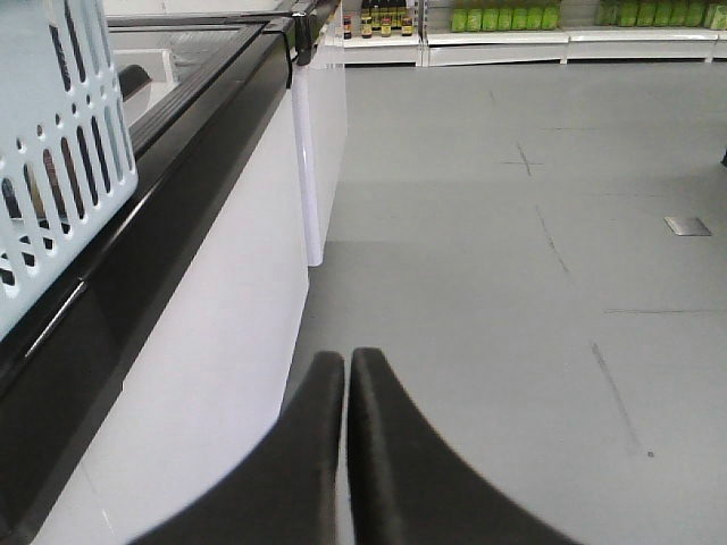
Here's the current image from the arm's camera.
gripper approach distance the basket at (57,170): 17.3 centimetres
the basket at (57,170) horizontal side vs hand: Left
